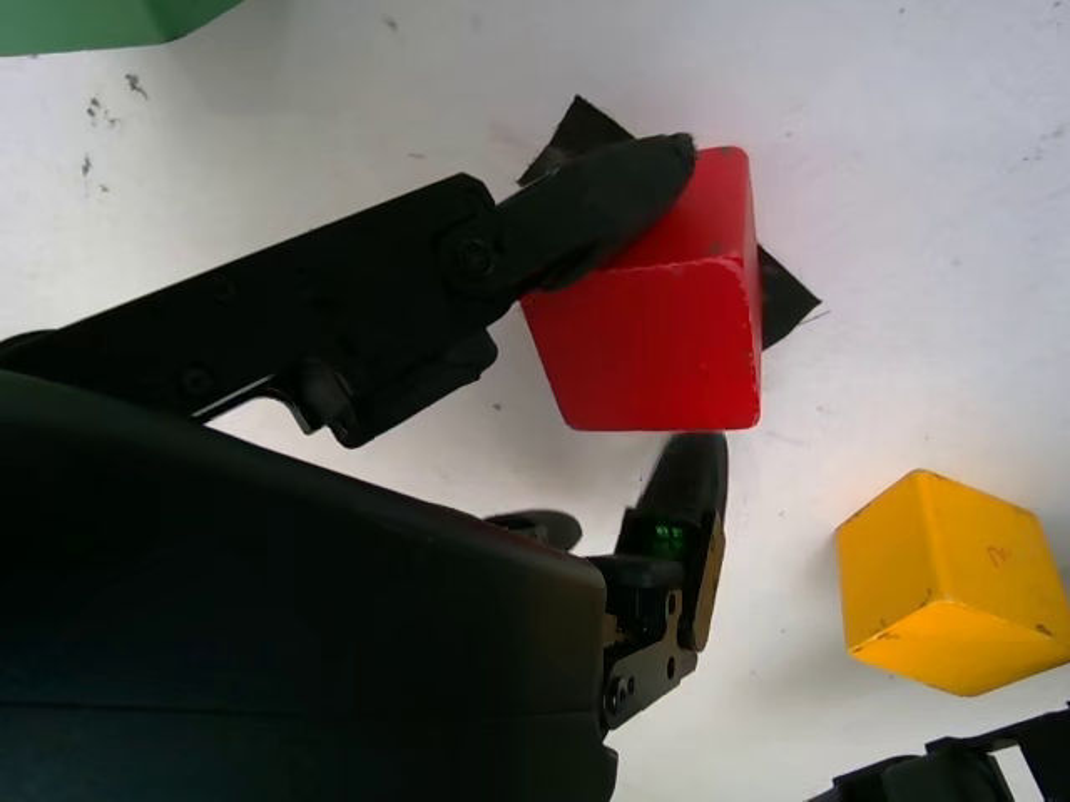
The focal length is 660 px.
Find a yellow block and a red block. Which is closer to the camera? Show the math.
Yellow block: at (957, 609), depth ~ 18.3 cm
Red block: at (652, 343), depth ~ 13.0 cm
Depths: 13.0 < 18.3
Closer: red block
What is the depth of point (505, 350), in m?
0.219
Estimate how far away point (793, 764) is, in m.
0.424
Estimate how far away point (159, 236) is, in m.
0.217
